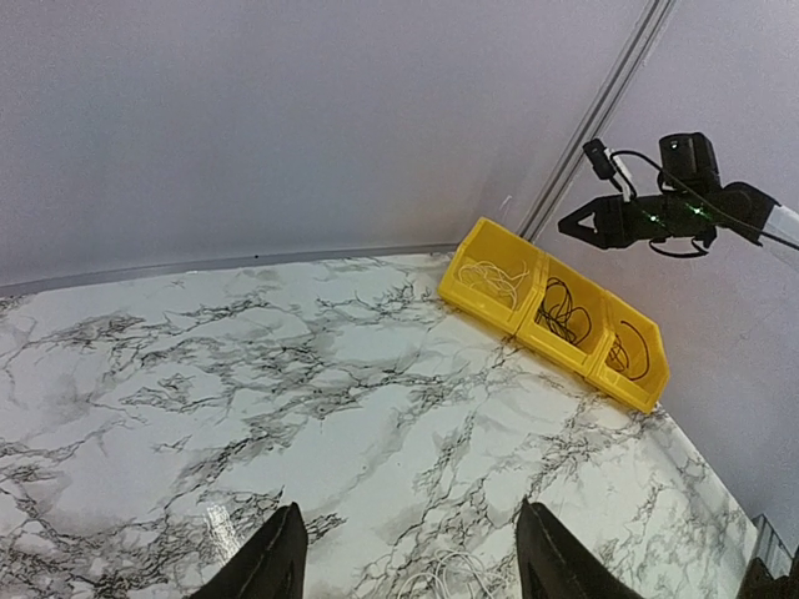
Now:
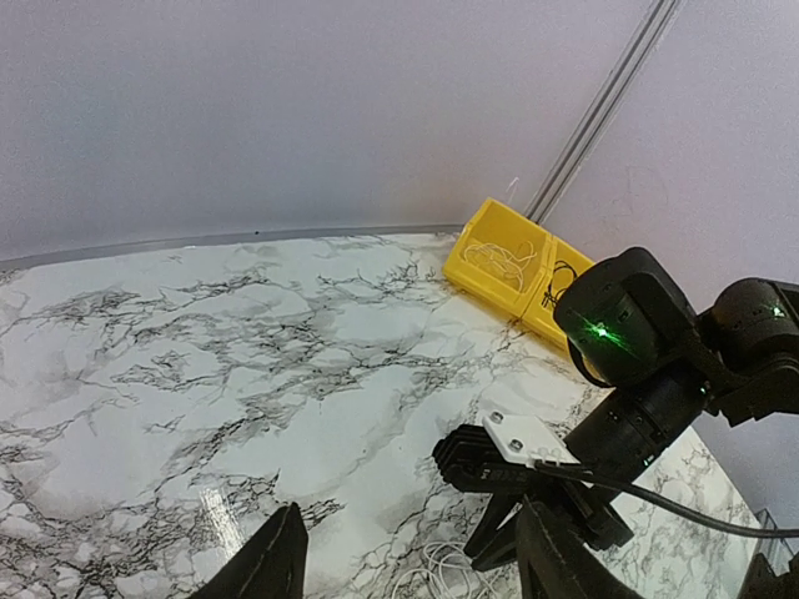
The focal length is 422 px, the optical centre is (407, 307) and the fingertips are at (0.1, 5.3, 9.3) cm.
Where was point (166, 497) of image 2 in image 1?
[176, 513]
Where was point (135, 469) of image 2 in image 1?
[145, 487]
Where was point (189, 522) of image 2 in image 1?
[198, 537]
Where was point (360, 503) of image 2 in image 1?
[360, 517]
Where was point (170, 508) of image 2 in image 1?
[179, 524]
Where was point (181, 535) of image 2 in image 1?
[191, 550]
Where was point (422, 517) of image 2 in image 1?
[421, 529]
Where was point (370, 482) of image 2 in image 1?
[370, 497]
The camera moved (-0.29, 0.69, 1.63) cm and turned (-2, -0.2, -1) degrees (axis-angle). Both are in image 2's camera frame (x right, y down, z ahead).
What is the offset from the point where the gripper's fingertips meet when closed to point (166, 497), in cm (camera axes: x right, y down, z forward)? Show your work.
Match in image 1: (176, 513)
Lens distortion: too large to triangulate
Depth ~ 25.1 cm
Right of the camera ~ -17.5 cm
Down from the camera ~ 13.8 cm
Offset = (right, down, depth) - fingertips = (-17.5, 13.8, 25.1) - (0.1, 5.3, 9.3) = (-17.6, 8.5, 15.8) cm
Is that point where the fingertips would close? no
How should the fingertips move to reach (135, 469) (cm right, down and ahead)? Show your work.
Match in image 1: (145, 487)
Lens distortion: too large to triangulate
Depth ~ 25.4 cm
Right of the camera ~ -20.3 cm
Down from the camera ~ 12.1 cm
Offset = (right, down, depth) - fingertips = (-20.3, 12.1, 25.4) - (0.1, 5.3, 9.3) = (-20.4, 6.8, 16.1) cm
Is that point where the fingertips would close? no
